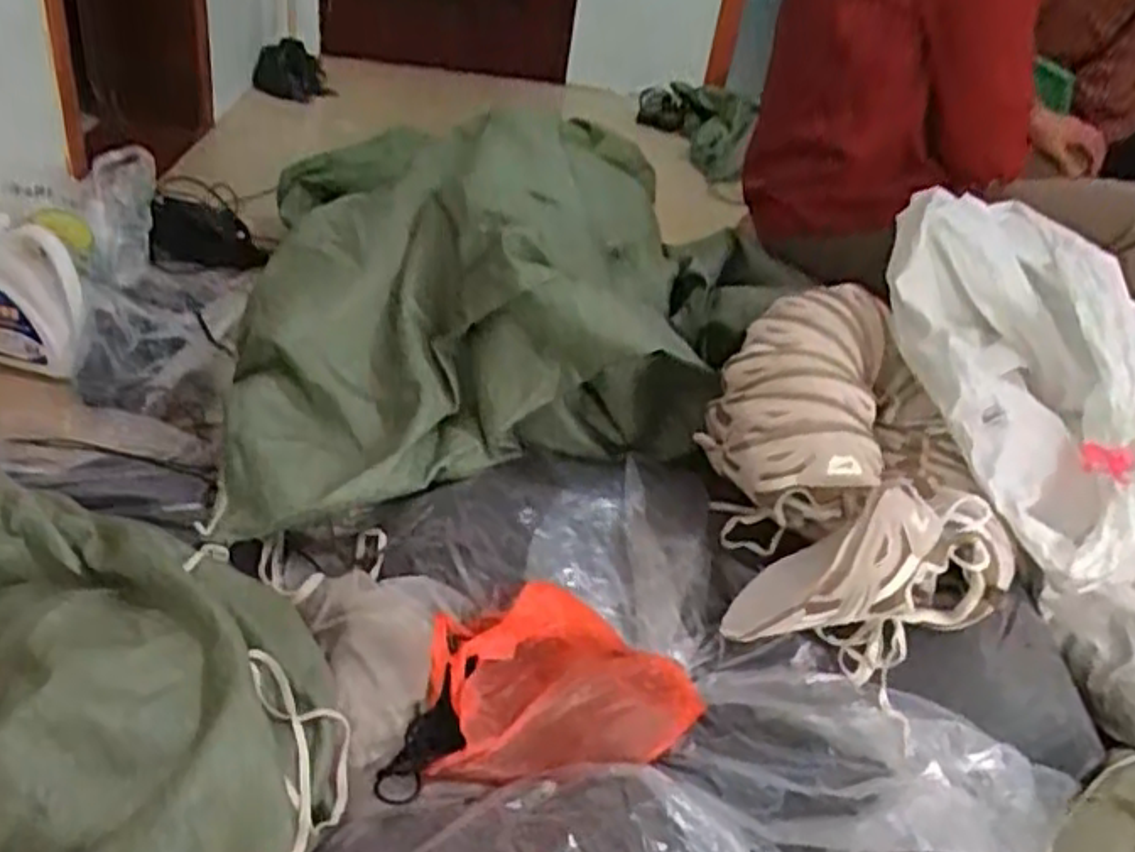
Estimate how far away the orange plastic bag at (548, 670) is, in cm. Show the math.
Endpoints: (429, 695), (700, 695)
Physical size ≈ 26.3 cm
Size in the image = 700 - 429 = 271 px
Focal length ≈ 940 px
Depth = focal length × physical size / size in the image = 940 × 26.3 / 271 = 91.2 cm
